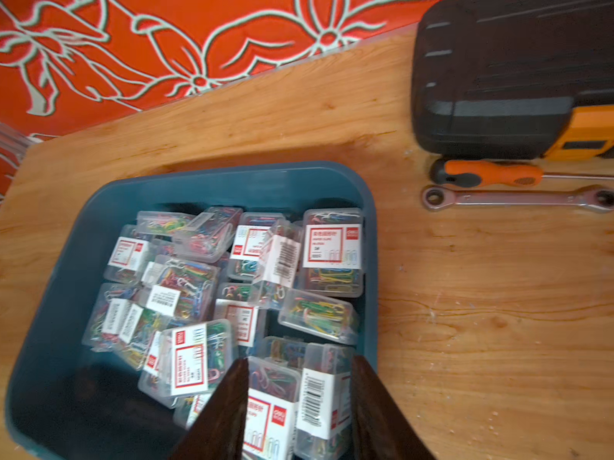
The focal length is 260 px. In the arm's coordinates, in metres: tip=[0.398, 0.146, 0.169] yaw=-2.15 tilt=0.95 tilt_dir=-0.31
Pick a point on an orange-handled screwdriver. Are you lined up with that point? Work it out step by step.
Orange-handled screwdriver: at (498, 177)
Going straight down, the gripper lands at: (363, 361)
Offset right in the image ≈ 0.133 m
Offset up in the image ≈ 0.138 m
Image right, in the arm's axes = (cos(yaw), sin(yaw)) = (cos(-2.15), sin(-2.15)) = (-0.547, -0.837)
Image up, in the arm's axes = (-sin(yaw), cos(yaw)) = (0.837, -0.547)
Move = offset right × image right + offset up × image up = 0.133 × (-0.547, -0.837) + 0.138 × (0.837, -0.547) = (0.043, -0.187) m
New position = tip + move = (0.398, 0.146) + (0.043, -0.187) = (0.441, -0.041) m
Length of the move = √(0.043² + (-0.187)²) = 0.192 m
Lined up (within 0.02 m)? 0.192 ≥ 0.02, so no
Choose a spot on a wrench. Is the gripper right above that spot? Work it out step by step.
Wrench: at (518, 197)
Going straight down, the gripper lands at: (363, 361)
Offset right in the image ≈ 0.147 m
Offset up in the image ≈ 0.124 m
Image right, in the arm's axes = (cos(yaw), sin(yaw)) = (cos(-2.15), sin(-2.15)) = (-0.547, -0.837)
Image up, in the arm's axes = (-sin(yaw), cos(yaw)) = (0.837, -0.547)
Move = offset right × image right + offset up × image up = 0.147 × (-0.547, -0.837) + 0.124 × (0.837, -0.547) = (0.023, -0.191) m
New position = tip + move = (0.398, 0.146) + (0.023, -0.191) = (0.421, -0.045) m
Length of the move = √(0.023² + (-0.191)²) = 0.192 m
Lined up (within 0.02 m)? 0.192 ≥ 0.02, so no
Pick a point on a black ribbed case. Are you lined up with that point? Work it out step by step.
Black ribbed case: at (518, 72)
Going straight down, the gripper lands at: (363, 361)
Offset right in the image ≈ 0.148 m
Offset up in the image ≈ 0.191 m
Image right, in the arm's axes = (cos(yaw), sin(yaw)) = (cos(-2.15), sin(-2.15)) = (-0.547, -0.837)
Image up, in the arm's axes = (-sin(yaw), cos(yaw)) = (0.837, -0.547)
Move = offset right × image right + offset up × image up = 0.148 × (-0.547, -0.837) + 0.191 × (0.837, -0.547) = (0.079, -0.228) m
New position = tip + move = (0.398, 0.146) + (0.079, -0.228) = (0.477, -0.082) m
Length of the move = √(0.079² + (-0.228)²) = 0.241 m
Lined up (within 0.02 m)? 0.241 ≥ 0.02, so no
